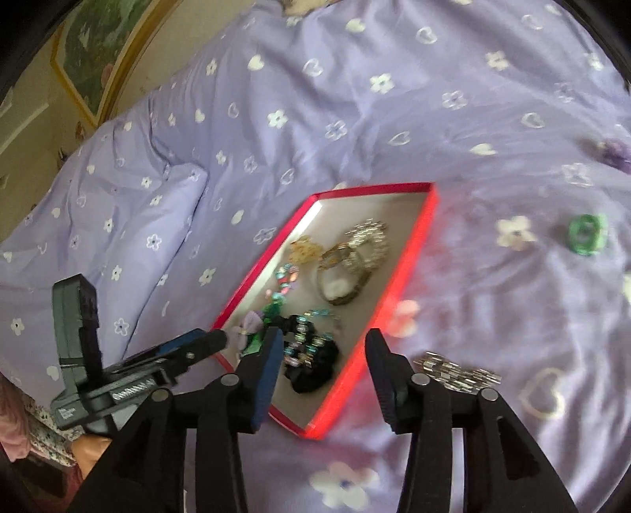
At what distance from the camera does the spot at (x=461, y=90) appear? 0.290 m
Is the spot at (x=278, y=318) less than 0.15 m away from where the picture was taken? no
Is the spot at (x=335, y=352) more than 0.3 m from where the picture was taken? no
Depth order question: does the spot at (x=350, y=327) come after the spot at (x=496, y=379) going away from the camera? yes
I want to know how far the spot at (x=461, y=90) is from the spot at (x=335, y=352). 0.470 m
Taking 0.09 m as the threshold, is the spot at (x=488, y=304) beyond it from the camera? yes
